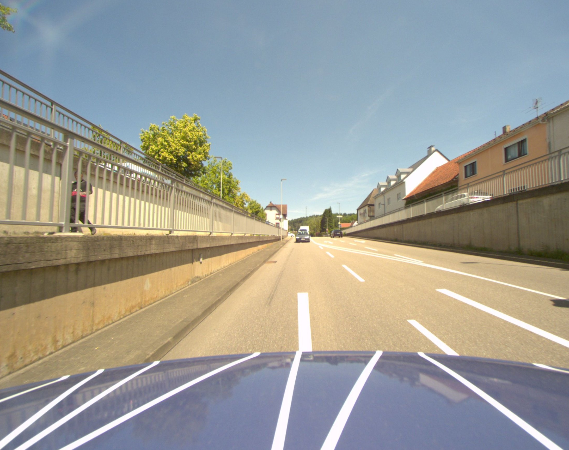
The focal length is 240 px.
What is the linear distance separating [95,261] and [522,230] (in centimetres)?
1450

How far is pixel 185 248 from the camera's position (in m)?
5.79

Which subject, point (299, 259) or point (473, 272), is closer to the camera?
point (473, 272)

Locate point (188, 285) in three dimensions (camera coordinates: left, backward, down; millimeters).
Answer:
(2402, -6100, 1530)

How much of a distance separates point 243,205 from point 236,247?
34.6 m

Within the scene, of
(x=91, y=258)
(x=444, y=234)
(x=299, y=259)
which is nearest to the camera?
(x=91, y=258)

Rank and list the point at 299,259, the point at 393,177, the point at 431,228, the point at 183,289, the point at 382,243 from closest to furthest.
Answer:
1. the point at 183,289
2. the point at 299,259
3. the point at 431,228
4. the point at 382,243
5. the point at 393,177

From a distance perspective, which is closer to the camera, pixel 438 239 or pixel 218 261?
pixel 218 261

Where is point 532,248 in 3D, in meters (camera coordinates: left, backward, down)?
(-10.45, -9.30, 1.00)

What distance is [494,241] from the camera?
11.3m

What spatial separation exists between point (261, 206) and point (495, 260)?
161 ft

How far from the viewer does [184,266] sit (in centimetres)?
600

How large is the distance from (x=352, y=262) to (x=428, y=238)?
10.0 metres

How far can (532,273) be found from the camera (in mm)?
7334

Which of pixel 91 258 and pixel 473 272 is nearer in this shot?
pixel 91 258

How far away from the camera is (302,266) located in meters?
10.7

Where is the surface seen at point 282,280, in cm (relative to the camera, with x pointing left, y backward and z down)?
(5, -784, 185)

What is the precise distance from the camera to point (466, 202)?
1501 cm

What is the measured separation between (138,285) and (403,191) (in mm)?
39138

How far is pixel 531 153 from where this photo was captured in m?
16.4

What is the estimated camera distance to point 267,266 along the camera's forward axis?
11029 mm

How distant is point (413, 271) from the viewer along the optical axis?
8.31 meters

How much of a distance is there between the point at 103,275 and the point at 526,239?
14.4 meters
